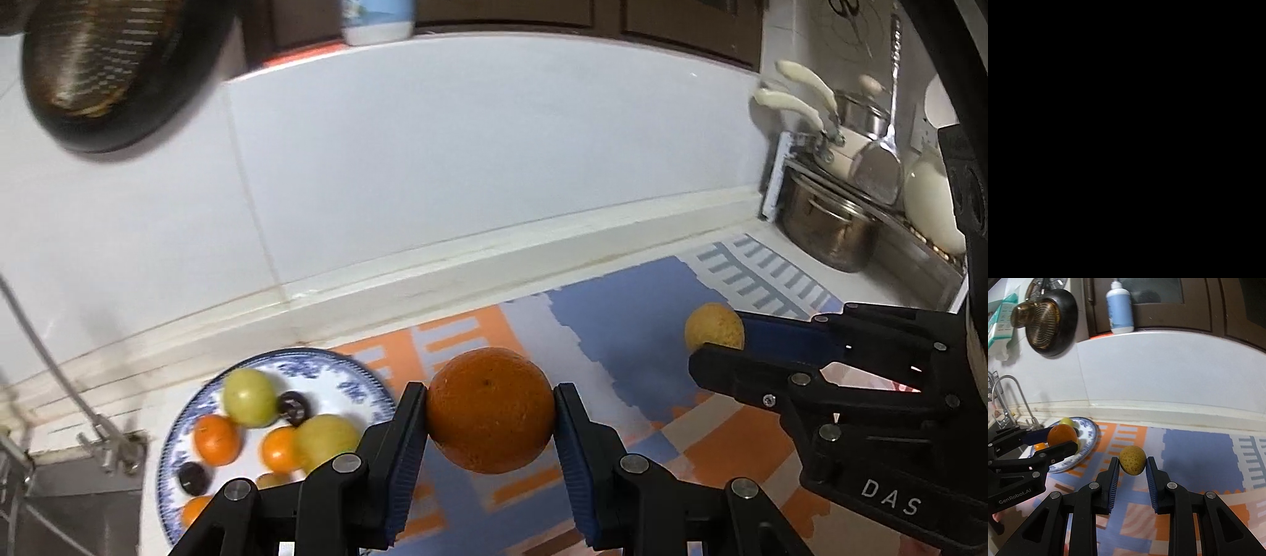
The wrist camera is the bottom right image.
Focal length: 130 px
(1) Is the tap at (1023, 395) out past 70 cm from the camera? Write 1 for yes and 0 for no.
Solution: 0
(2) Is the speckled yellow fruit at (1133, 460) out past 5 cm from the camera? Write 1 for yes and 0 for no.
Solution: 1
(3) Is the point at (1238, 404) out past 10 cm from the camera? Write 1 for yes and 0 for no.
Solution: 1
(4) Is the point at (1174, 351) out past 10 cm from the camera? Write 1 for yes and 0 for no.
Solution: 1
